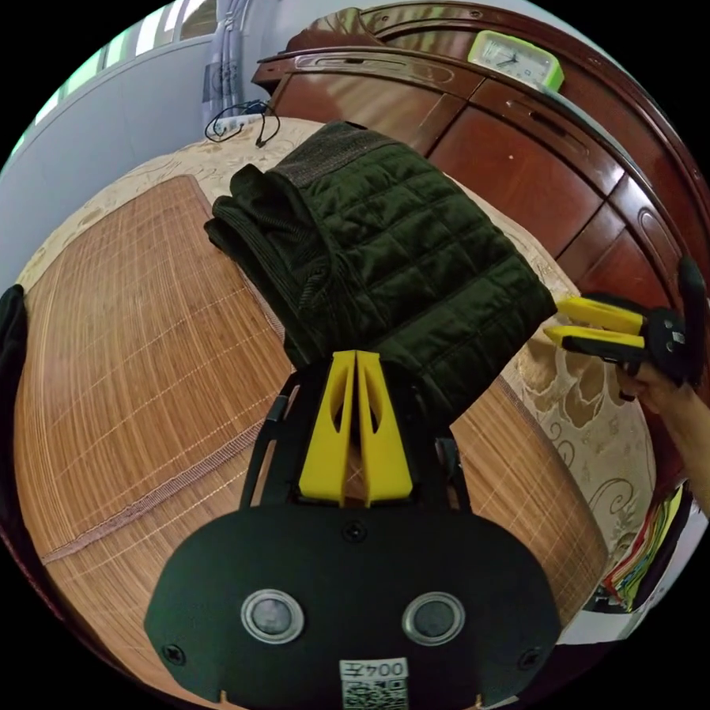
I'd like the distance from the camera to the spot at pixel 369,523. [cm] 4.7
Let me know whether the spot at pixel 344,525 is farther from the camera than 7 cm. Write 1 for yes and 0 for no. 0
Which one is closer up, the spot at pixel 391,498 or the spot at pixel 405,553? spot at pixel 405,553
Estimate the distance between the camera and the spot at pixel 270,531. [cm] 4.3
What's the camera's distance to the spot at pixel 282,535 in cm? 4.3
